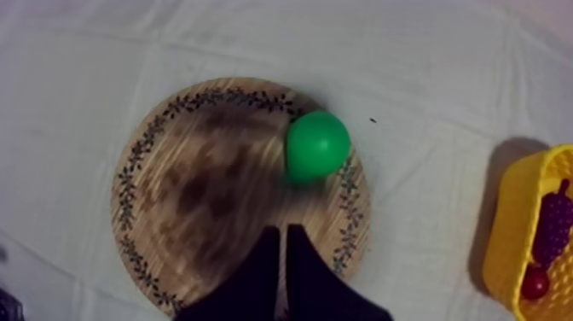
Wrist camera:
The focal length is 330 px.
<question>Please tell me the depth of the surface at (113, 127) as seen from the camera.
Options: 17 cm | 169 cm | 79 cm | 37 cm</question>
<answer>37 cm</answer>
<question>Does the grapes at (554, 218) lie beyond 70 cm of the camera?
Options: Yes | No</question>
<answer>No</answer>
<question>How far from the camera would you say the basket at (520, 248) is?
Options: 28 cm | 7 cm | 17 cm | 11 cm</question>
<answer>28 cm</answer>
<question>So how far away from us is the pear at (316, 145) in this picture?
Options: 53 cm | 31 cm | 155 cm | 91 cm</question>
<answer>31 cm</answer>
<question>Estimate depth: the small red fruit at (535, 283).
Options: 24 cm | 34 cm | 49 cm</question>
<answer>34 cm</answer>
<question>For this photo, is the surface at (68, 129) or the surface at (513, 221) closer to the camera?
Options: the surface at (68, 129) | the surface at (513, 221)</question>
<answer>the surface at (513, 221)</answer>
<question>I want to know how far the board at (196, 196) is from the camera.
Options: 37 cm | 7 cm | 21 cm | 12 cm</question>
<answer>37 cm</answer>
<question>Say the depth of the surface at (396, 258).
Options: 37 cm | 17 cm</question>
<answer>37 cm</answer>
